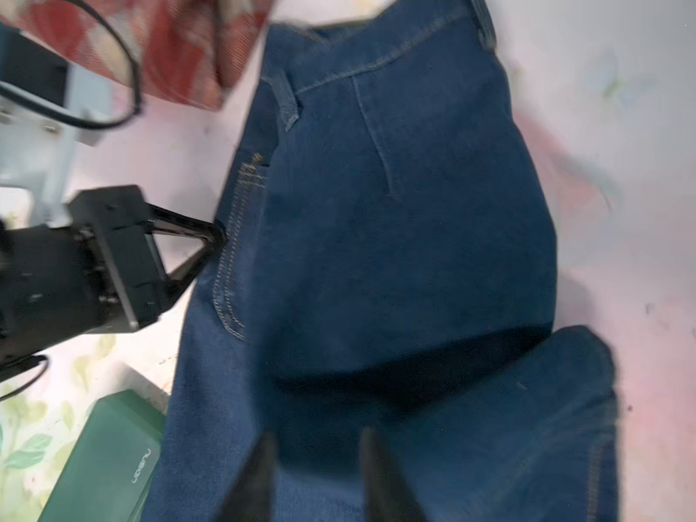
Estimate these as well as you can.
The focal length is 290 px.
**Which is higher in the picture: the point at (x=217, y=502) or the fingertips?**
the fingertips

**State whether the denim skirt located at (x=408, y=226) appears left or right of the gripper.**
right

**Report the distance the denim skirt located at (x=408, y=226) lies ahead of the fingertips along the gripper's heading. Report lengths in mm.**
128

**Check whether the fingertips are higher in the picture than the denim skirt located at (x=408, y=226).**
no

